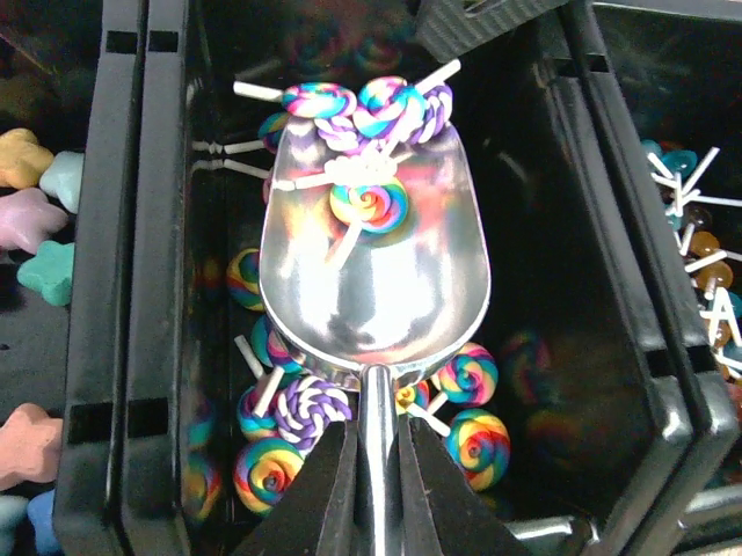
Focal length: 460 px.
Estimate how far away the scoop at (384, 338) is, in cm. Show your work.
True span: about 4.4 cm
Endpoints: (280, 334), (465, 342)
Span in pixels = sqrt((465 - 280)^2 + (342 - 334)^2) = 185 px
Distance = focal length * true span / span in pixels = 460 * 4.4 / 185 = 10.9 cm
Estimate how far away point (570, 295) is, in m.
0.130
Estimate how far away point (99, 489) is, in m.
0.078
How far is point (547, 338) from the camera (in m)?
0.141
